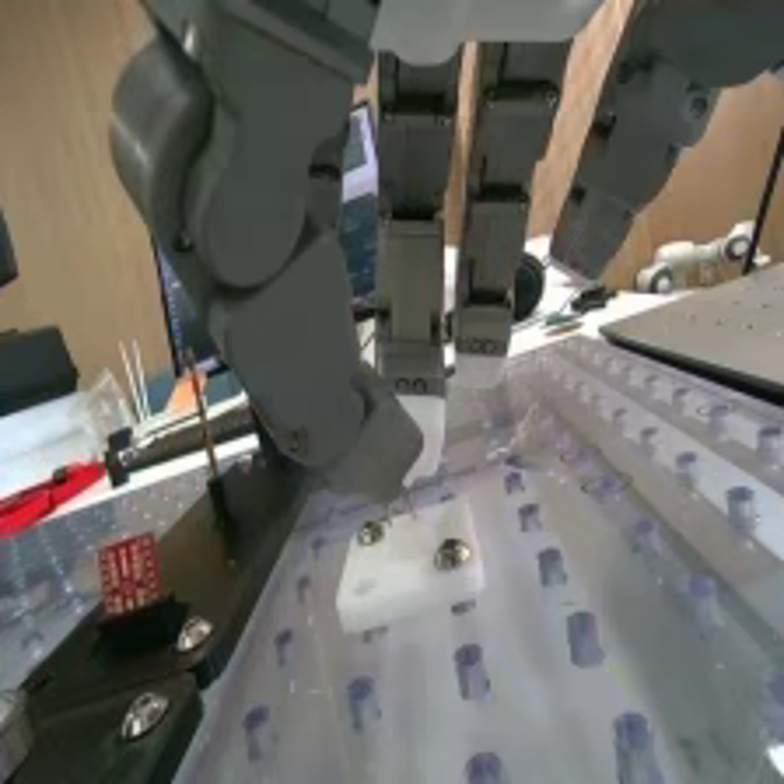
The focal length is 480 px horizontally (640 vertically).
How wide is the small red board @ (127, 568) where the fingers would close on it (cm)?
2 cm.
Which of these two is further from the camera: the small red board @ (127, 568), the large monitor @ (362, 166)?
The large monitor.
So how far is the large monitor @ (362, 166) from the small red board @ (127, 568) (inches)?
35 in.
